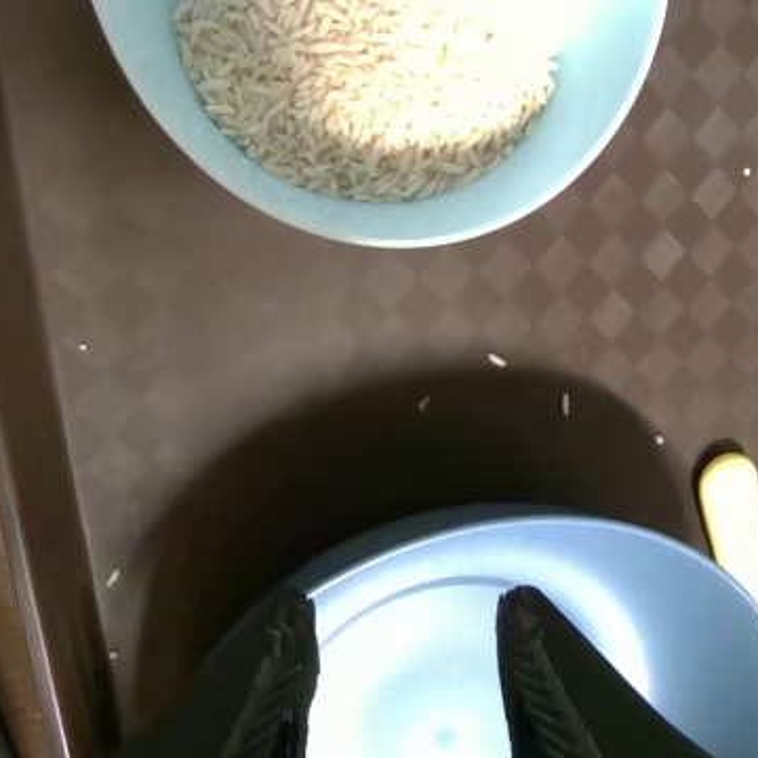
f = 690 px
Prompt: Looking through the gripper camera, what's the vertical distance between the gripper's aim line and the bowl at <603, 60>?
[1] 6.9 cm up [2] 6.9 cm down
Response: [1]

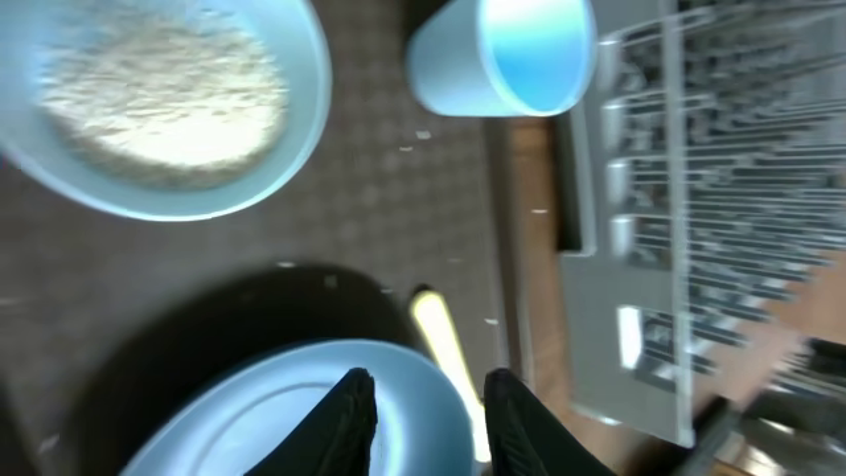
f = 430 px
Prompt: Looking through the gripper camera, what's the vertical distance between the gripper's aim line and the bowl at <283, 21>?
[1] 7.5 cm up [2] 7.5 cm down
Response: [1]

